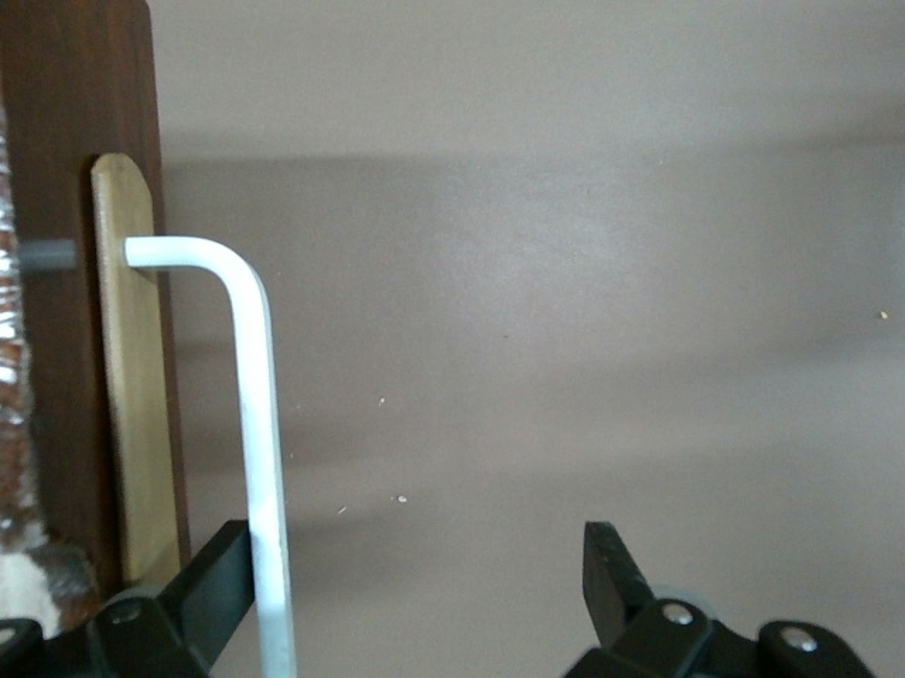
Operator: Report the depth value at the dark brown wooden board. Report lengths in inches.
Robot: ~5.2 inches.
